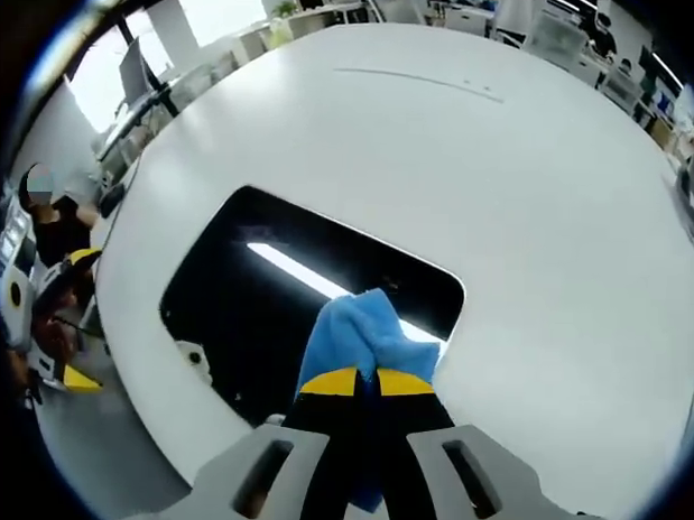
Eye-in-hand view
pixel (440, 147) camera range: 20.4 cm
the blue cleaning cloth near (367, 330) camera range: 11.8 cm
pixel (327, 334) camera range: 12.8 cm
